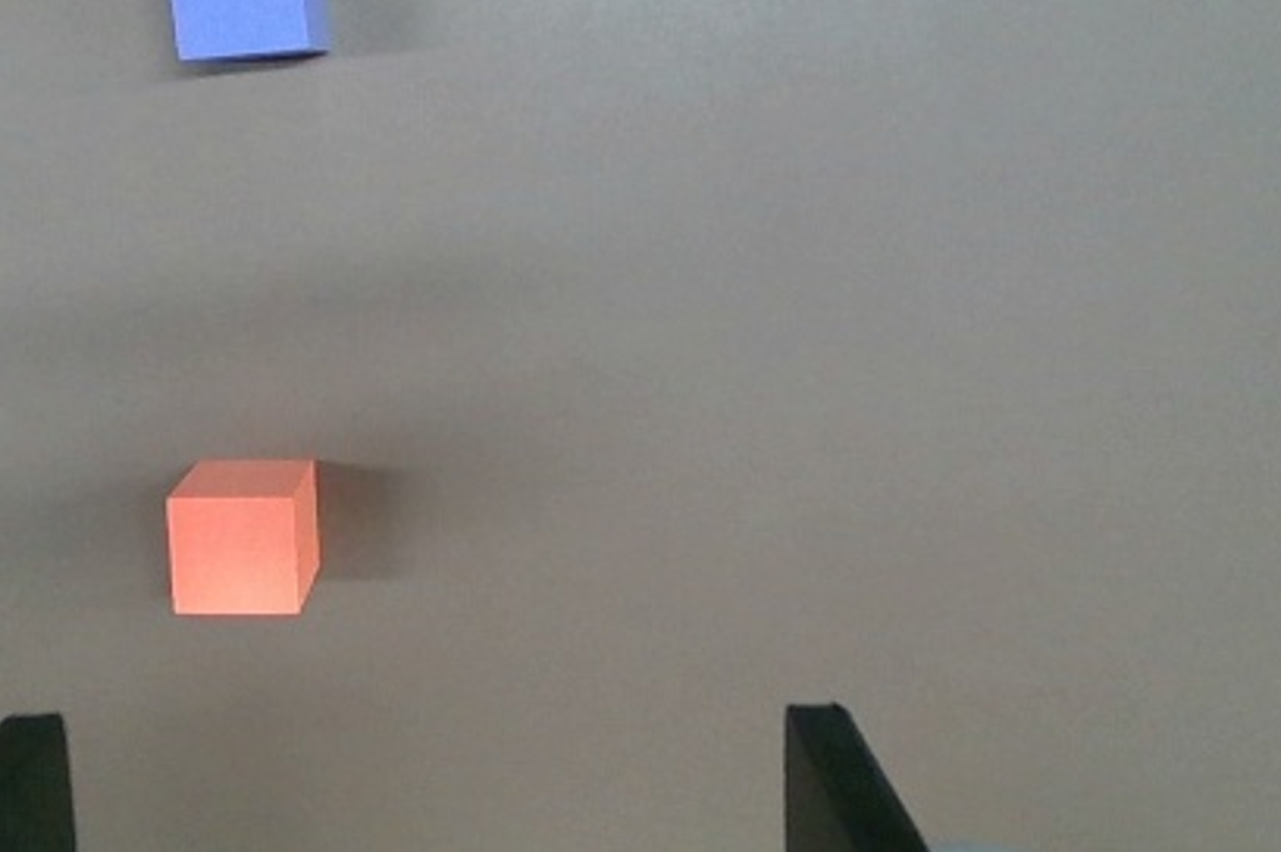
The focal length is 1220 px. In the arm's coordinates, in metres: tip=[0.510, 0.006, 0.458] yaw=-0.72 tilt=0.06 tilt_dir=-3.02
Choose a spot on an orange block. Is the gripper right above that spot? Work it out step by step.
Orange block: at (245, 537)
Where the gripper would land: (515, 259)
Gap right in the image ≈ -0.129 m
Gap up in the image ≈ -0.127 m
Image right, in the arm's axes = (cos(yaw), sin(yaw)) = (cos(-0.72), sin(-0.72)) = (0.752, -0.659)
Image up, in the arm's axes = (-sin(yaw), cos(yaw)) = (0.659, 0.752)
Move = gap right * image right + gap up * image up = -0.129 * (0.752, -0.659) + (-0.127) * (0.659, 0.752) = (-0.181, -0.010) m
New position = tip + move = (0.510, 0.006) + (-0.181, -0.010) = (0.329, -0.004) m
Distance to move = sqrt((-0.181)^2 + (-0.010)^2) = 0.181 m
Lined up (within 0.02 m)? 0.181 >= 0.02, so no
